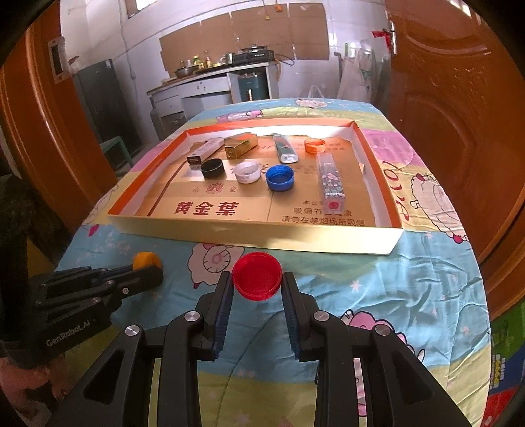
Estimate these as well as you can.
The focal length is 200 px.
width of the blue cap near (x=279, y=175) - 0.031 m
nearer to lens (the blue cap near (x=279, y=175) / the cartoon-print cloth near (x=425, y=291)) - the cartoon-print cloth
